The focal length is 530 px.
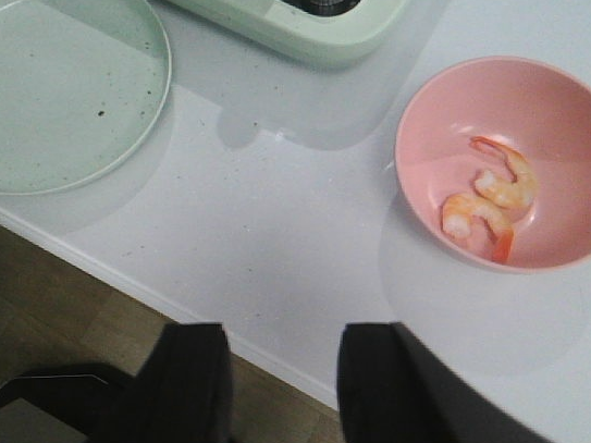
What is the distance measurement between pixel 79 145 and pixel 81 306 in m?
0.857

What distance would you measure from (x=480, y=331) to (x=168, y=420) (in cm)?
30.0

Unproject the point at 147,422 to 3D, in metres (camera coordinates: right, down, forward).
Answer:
(-0.021, 0.029, 0.076)

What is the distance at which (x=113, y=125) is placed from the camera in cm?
37.1

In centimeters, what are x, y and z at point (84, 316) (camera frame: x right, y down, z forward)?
(-44.8, 20.1, 112.4)

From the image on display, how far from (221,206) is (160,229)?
0.142 ft

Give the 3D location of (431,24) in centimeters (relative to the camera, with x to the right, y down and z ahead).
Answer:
(10.2, -14.9, 41.2)

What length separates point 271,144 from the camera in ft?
1.238

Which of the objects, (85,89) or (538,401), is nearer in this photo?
(538,401)

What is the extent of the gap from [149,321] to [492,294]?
89.9 centimetres

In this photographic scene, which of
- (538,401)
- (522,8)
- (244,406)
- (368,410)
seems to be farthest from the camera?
(244,406)

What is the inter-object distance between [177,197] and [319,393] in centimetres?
15.7

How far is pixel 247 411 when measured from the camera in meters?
1.063

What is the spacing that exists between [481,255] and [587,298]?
0.240ft

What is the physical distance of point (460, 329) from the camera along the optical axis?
1.122 feet

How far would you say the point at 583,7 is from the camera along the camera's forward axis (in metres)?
0.420

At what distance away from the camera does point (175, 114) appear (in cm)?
38.0

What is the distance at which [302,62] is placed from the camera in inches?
15.66

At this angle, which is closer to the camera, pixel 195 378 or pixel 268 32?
pixel 195 378

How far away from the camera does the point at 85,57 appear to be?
1.274 ft

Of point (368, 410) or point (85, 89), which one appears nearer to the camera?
point (368, 410)

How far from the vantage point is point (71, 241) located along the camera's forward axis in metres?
0.350

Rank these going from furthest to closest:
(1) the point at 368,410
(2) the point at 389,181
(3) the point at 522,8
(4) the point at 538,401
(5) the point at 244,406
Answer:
(5) the point at 244,406 > (3) the point at 522,8 > (2) the point at 389,181 > (4) the point at 538,401 > (1) the point at 368,410
